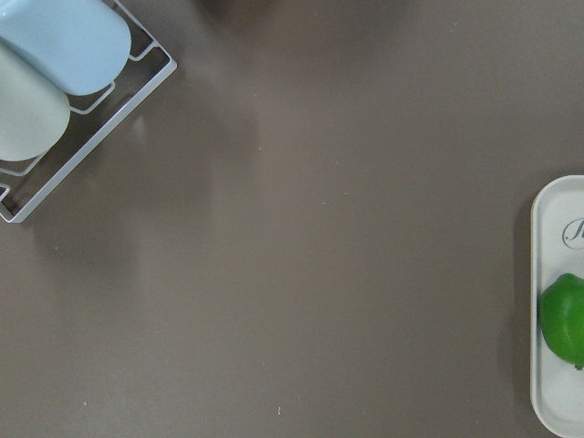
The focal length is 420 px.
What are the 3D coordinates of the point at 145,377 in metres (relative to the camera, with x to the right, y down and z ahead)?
(-0.141, 0.150, 0.407)

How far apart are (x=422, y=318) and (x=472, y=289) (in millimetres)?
48

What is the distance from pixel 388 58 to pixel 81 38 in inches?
9.80

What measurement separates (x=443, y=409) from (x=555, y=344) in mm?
105

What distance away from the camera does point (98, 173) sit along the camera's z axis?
42.3 centimetres

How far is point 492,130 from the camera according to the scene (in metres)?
0.365

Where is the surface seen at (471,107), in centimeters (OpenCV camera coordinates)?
(15.5, -9.9, 36.9)

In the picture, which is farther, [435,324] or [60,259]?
[60,259]

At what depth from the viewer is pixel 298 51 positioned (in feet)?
1.297

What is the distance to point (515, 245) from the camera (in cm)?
35.9

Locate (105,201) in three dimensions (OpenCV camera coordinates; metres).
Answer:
(-0.185, -0.020, 0.421)

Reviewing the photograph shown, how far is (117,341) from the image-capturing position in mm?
413

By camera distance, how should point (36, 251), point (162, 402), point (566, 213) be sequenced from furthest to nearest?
point (36, 251)
point (162, 402)
point (566, 213)

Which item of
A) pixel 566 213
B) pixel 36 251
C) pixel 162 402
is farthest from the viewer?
pixel 36 251

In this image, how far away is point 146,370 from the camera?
40.7 cm

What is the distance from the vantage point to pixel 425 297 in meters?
0.369

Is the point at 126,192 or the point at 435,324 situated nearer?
the point at 435,324

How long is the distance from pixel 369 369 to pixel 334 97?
9.69 inches

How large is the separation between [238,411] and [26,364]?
8.83 inches

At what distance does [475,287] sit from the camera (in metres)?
0.363

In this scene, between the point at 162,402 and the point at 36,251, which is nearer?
the point at 162,402

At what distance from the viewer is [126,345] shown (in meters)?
0.412

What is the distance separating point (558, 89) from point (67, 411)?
1.781ft
